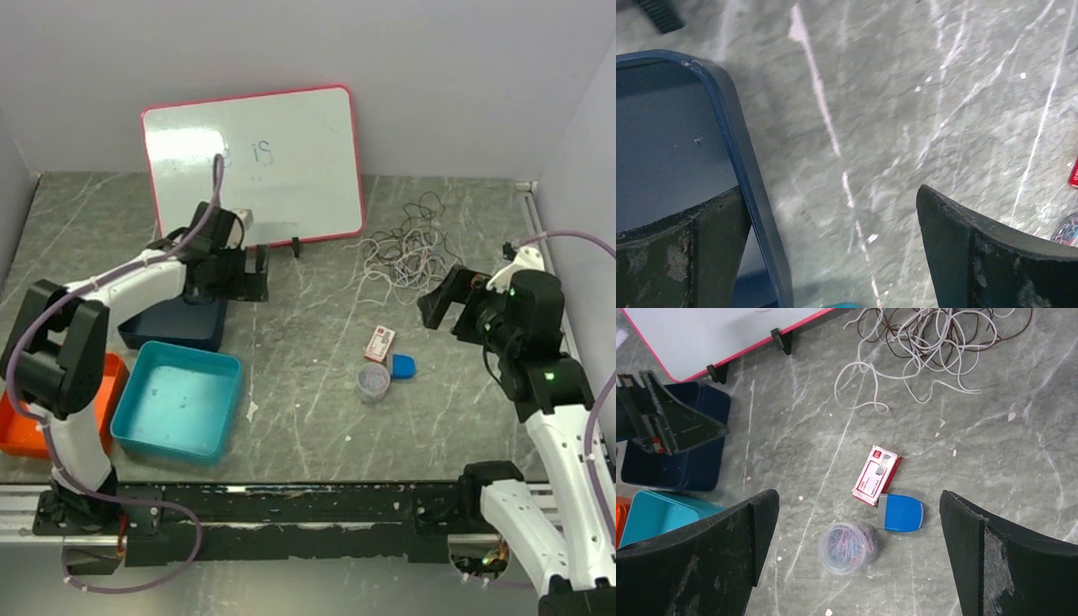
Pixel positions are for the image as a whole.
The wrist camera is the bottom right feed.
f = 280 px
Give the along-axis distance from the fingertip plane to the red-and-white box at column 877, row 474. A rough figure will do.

Roughly 5 inches.

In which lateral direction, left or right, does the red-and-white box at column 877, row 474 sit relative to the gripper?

The red-and-white box at column 877, row 474? right.

